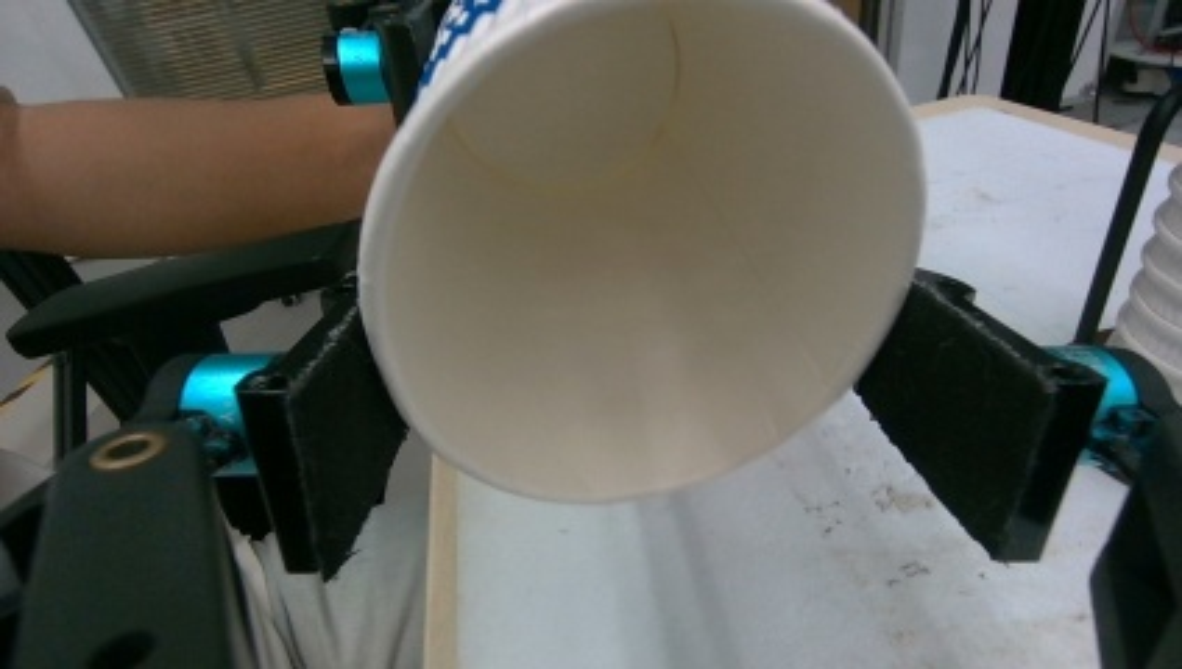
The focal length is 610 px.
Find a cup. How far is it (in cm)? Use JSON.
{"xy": [628, 252], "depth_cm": 15.3}
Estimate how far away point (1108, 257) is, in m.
0.23
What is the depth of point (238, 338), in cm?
179.3
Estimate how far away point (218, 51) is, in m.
2.08
